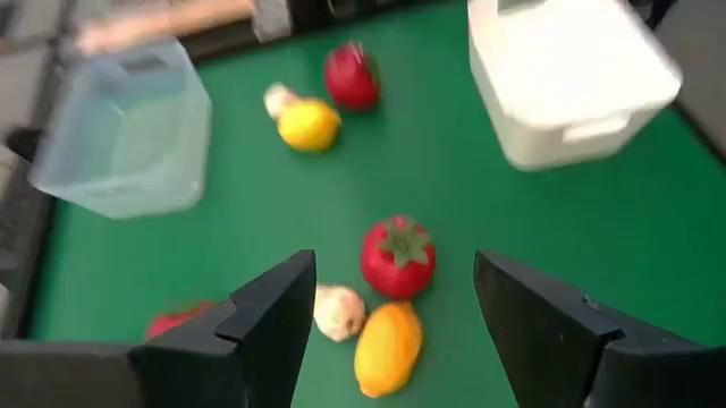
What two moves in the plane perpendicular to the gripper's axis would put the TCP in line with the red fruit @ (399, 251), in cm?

1.7 centimeters to the right / 7.9 centimeters down

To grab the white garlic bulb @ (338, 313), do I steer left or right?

left

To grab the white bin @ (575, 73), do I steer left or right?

right

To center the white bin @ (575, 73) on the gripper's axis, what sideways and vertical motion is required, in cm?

18.0 centimeters to the right / 5.8 centimeters up

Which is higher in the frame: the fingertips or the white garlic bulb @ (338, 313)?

the fingertips

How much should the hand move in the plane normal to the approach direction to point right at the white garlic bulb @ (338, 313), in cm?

3.4 centimeters to the left / 13.1 centimeters down

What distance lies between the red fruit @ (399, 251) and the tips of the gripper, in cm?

approximately 19.0 centimeters

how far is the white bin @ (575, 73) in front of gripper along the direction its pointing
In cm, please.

approximately 25.8 centimeters

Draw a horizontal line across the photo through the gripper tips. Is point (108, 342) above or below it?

below

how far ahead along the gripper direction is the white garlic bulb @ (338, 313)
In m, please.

approximately 0.161 meters

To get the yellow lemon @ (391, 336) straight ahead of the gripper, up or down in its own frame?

down

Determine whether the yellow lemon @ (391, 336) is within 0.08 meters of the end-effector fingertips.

no

